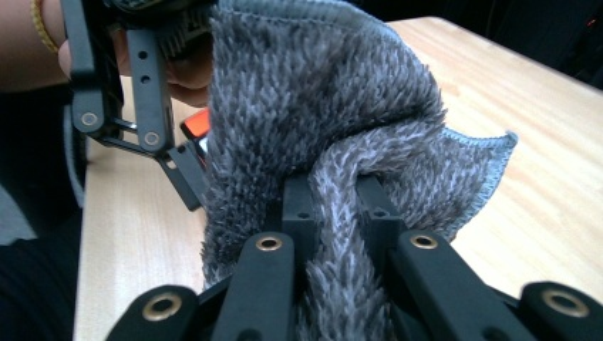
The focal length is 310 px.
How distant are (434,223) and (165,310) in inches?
3.61

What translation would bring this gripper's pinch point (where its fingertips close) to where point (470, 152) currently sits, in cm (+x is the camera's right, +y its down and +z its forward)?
(6.5, -1.4, 2.1)

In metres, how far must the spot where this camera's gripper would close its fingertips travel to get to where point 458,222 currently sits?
0.05

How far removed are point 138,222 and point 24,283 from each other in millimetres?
118

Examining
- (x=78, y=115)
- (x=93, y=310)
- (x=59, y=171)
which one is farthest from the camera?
(x=59, y=171)

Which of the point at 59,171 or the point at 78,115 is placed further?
the point at 59,171

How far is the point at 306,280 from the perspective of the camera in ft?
0.24

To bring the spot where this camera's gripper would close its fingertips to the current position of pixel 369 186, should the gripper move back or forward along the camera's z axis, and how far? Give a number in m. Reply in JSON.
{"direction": "back", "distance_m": 0.026}

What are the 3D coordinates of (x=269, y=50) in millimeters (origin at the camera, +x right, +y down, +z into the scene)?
(-8, -29, 75)

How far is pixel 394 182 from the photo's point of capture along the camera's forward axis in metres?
0.10

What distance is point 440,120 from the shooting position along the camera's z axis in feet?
0.33

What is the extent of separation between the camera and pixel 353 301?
68 millimetres

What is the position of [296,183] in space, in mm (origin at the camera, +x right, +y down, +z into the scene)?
(-1, 4, 88)

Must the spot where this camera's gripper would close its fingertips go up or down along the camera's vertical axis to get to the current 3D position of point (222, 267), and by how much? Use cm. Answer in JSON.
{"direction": "down", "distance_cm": 2.4}

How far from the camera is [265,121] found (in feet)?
0.26

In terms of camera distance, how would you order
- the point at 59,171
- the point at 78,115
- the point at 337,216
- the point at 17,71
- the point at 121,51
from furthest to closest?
the point at 59,171
the point at 17,71
the point at 121,51
the point at 78,115
the point at 337,216

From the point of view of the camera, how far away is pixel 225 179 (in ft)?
0.28

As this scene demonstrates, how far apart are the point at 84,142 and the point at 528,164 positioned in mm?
402

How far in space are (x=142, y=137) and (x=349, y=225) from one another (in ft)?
0.27

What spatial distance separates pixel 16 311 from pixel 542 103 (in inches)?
22.46

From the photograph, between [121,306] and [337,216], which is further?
[121,306]

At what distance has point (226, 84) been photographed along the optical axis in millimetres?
79

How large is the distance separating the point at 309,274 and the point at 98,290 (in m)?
0.19

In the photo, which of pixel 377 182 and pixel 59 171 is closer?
pixel 377 182

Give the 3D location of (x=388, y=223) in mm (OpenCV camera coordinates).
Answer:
(21, 13, 73)

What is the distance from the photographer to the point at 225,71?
0.257 ft

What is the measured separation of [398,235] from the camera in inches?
2.90
